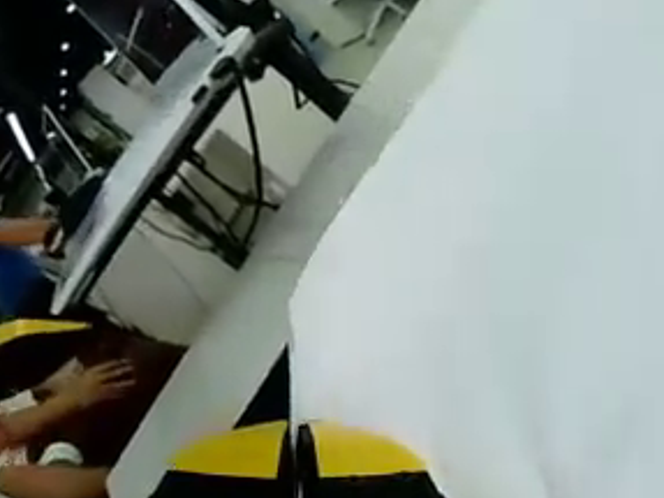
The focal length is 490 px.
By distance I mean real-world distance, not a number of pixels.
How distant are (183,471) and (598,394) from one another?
124mm

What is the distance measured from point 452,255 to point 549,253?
5.1 centimetres

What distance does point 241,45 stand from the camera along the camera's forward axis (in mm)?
342

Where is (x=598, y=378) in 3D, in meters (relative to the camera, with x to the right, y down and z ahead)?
(0.087, 0.043, 0.139)

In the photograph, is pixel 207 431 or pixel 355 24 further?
pixel 355 24

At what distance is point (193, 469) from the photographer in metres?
0.090

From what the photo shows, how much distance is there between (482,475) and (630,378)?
0.057 metres

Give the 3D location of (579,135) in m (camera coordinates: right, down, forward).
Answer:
(0.118, -0.051, 0.206)

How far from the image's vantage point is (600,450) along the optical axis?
0.124 metres

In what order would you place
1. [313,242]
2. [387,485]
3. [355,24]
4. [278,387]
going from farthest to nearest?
[355,24] → [313,242] → [278,387] → [387,485]

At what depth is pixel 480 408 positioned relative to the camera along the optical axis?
0.165 metres

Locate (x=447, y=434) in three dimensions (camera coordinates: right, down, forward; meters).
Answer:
(0.043, 0.067, 0.167)

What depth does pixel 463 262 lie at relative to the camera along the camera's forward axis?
0.712 ft

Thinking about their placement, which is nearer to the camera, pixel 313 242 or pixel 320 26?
pixel 313 242

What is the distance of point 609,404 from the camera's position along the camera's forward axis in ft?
0.429

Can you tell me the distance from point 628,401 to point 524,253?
0.083 metres

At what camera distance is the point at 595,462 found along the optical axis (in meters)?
0.123

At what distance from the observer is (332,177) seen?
0.401 metres

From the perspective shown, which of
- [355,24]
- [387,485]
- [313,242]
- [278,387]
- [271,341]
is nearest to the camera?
[387,485]

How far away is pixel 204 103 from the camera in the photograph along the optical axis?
337 millimetres

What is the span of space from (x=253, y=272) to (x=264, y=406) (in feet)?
0.500

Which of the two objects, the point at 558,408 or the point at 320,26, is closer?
the point at 558,408

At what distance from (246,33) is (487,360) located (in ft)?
0.967
